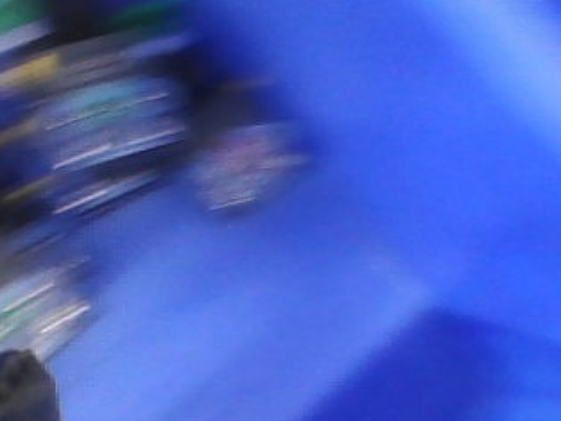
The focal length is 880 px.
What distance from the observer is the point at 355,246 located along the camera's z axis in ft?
1.08

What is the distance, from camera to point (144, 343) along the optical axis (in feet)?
1.04

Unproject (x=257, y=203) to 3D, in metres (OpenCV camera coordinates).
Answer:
(-0.008, -0.002, 0.304)

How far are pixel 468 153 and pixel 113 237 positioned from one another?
0.478 feet

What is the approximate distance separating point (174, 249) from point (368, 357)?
3.22 inches

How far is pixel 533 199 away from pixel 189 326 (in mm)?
149

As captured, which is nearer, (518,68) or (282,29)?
(518,68)

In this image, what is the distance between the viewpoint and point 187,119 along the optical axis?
27.6 cm

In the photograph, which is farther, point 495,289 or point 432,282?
point 432,282

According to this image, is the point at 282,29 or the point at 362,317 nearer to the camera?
the point at 282,29

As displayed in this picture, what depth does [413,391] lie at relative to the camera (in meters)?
0.33

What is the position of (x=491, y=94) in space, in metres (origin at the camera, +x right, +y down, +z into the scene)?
(0.048, -0.027, 0.197)

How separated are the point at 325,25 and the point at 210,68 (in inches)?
2.82

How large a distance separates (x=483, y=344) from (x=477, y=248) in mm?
69

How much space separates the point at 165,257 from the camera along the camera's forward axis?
322 mm

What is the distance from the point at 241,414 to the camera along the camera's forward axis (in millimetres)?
320

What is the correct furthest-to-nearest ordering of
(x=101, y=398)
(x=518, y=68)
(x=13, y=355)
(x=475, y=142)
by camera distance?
1. (x=101, y=398)
2. (x=475, y=142)
3. (x=518, y=68)
4. (x=13, y=355)

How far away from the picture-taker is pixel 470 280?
0.937 feet

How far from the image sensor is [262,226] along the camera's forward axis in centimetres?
32.6

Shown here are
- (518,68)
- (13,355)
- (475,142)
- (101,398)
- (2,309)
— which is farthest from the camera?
(101,398)

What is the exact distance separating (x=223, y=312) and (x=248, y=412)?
1.46 inches

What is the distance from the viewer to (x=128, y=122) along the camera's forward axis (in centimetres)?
27.0

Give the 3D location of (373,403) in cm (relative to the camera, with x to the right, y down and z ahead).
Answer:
(3.5, 7.2, 32.5)
